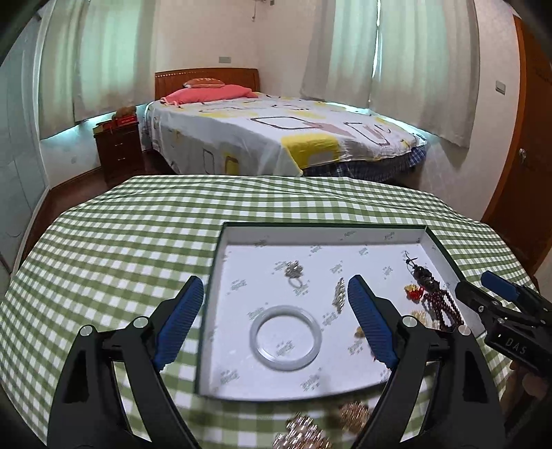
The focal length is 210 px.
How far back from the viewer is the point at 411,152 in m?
1.176

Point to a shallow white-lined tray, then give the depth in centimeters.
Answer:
(320,226), 28.6 centimeters

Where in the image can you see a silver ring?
(295, 271)

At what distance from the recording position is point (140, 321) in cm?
6.5

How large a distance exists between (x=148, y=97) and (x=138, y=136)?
18.54 inches

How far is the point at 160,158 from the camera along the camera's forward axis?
1.918 metres

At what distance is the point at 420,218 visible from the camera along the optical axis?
37.1cm

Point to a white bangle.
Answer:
(255, 337)

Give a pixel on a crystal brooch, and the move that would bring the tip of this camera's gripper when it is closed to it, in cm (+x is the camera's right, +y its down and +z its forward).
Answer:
[340,294], offset (7.5, 4.9, 10.1)

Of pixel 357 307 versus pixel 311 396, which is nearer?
pixel 357 307

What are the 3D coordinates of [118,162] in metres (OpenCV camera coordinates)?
(-1.477, -0.564, 1.521)

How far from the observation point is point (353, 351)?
173 millimetres

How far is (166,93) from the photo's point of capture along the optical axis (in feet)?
5.691

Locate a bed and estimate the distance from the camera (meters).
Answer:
[276, 137], 0.516 meters

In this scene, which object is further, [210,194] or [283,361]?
[210,194]

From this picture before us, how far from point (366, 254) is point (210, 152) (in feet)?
2.232

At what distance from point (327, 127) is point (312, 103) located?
119.0 centimetres

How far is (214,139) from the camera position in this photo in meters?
0.715

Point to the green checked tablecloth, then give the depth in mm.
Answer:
(120, 241), 271 mm

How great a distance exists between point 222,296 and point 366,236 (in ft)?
0.719

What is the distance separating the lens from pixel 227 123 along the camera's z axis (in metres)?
0.643

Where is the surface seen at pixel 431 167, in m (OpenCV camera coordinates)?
(1.221, -0.434, 1.314)

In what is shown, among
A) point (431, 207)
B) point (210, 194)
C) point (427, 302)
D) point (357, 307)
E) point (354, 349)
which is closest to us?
point (357, 307)
